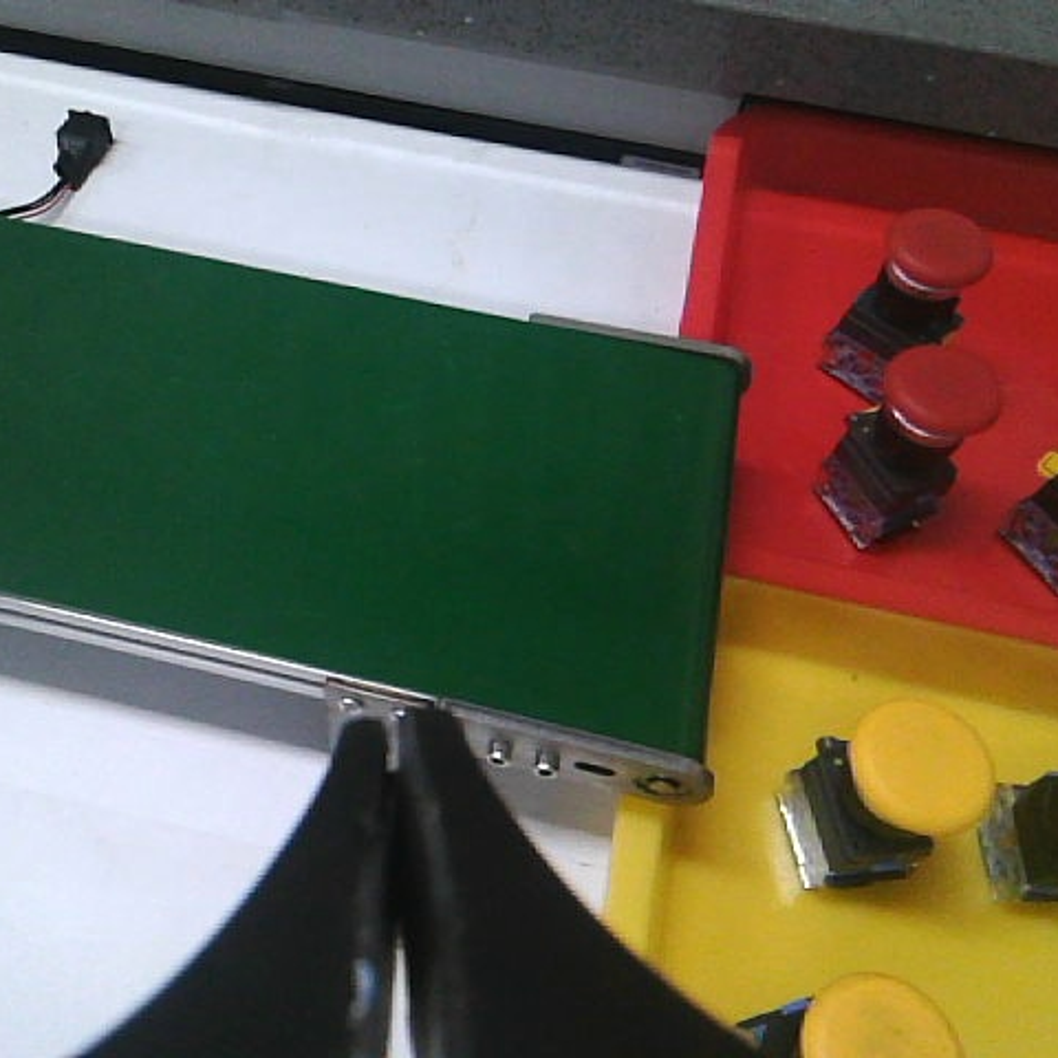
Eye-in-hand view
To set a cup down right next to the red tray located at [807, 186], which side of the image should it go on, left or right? Right
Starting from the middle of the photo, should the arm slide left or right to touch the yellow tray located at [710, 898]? Right
